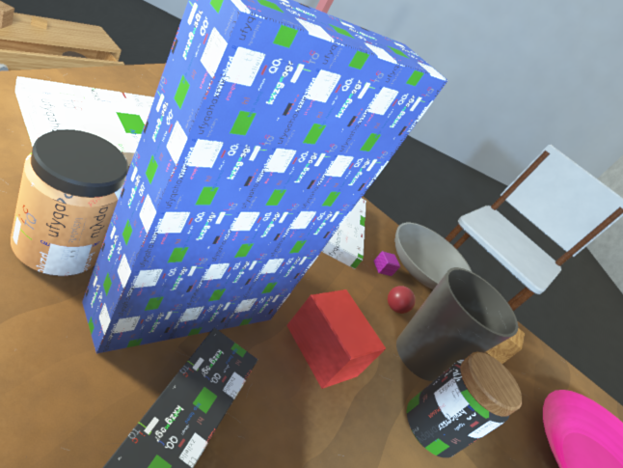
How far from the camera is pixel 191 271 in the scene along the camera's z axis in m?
0.344

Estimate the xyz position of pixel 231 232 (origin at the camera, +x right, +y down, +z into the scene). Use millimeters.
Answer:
(-58, -2, 332)

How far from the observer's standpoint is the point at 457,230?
2070 mm

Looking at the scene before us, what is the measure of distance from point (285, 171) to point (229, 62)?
3.96 inches

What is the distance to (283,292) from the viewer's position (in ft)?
1.480

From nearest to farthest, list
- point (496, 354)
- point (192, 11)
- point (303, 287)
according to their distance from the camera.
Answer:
point (192, 11), point (303, 287), point (496, 354)

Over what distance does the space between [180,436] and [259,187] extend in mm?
177

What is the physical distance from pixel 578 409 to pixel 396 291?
0.939ft

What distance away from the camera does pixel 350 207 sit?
393 millimetres

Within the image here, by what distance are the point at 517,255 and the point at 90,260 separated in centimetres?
198.8

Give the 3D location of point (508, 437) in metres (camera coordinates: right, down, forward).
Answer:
(0.222, 0.230, 0.546)

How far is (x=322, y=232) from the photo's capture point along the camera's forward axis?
1.313 ft

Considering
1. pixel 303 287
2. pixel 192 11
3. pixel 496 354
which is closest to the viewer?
pixel 192 11

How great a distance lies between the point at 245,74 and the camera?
0.767 feet

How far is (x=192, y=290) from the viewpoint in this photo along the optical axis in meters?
0.365

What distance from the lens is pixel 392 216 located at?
279.7 cm

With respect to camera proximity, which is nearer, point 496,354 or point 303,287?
point 303,287

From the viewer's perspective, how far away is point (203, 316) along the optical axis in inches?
15.96

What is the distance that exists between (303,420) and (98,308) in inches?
8.01

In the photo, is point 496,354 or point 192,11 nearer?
point 192,11

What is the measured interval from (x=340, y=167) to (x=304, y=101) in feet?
0.264

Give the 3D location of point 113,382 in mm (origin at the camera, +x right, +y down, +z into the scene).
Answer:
(-154, 115, 354)
